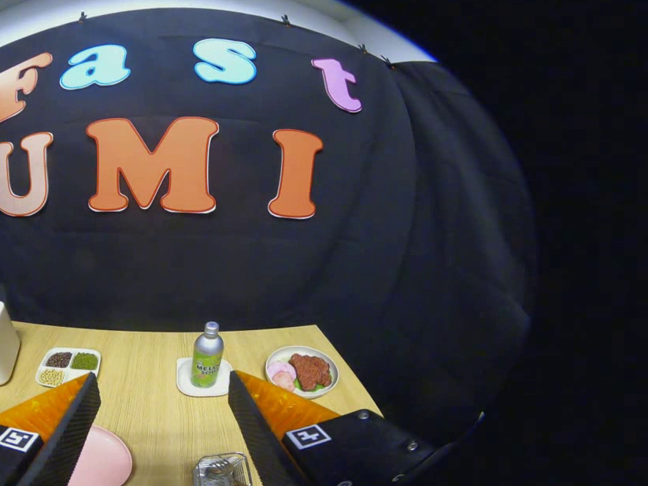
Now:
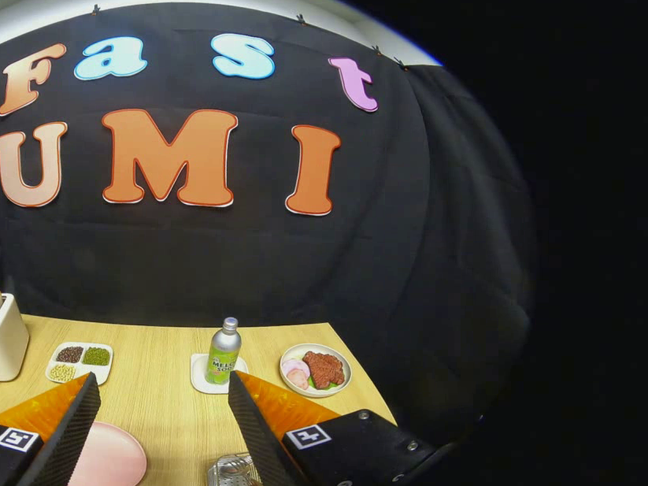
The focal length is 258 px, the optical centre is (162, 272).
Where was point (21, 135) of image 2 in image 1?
[9, 146]
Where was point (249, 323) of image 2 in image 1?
[235, 326]
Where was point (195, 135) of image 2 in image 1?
[177, 142]
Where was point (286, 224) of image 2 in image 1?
[270, 228]
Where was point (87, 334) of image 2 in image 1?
[76, 340]
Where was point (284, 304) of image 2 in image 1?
[271, 307]
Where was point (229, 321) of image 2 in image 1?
[210, 326]
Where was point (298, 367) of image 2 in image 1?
[284, 369]
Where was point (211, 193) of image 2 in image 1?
[193, 200]
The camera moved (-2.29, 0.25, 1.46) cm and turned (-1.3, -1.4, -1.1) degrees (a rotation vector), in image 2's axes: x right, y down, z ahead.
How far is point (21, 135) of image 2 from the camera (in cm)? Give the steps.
Match in image 1: (9, 146)
Lens distortion: too large to triangulate
Depth ≈ 57.7 cm
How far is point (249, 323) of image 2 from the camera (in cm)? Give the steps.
Match in image 1: (235, 326)
Lens distortion: too large to triangulate
Depth ≈ 78.1 cm
